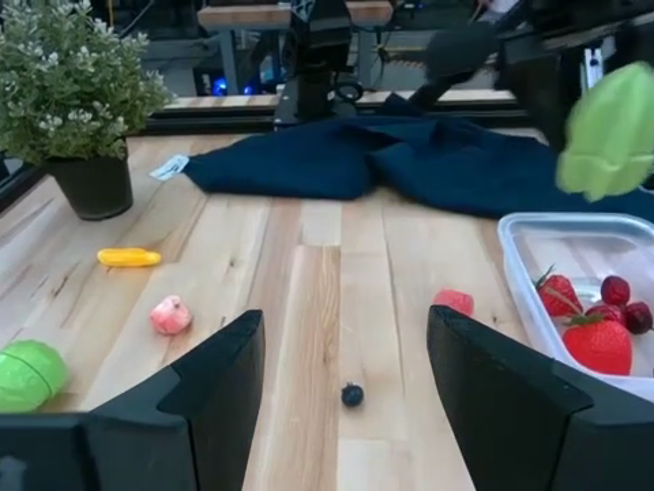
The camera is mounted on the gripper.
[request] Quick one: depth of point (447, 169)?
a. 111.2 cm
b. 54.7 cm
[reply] b.
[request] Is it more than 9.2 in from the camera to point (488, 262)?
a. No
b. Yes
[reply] b.
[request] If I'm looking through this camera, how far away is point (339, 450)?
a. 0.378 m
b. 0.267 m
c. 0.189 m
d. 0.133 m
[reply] b.
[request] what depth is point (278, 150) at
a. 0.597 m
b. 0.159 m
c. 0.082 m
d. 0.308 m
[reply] a.
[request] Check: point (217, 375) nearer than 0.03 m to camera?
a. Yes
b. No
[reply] b.
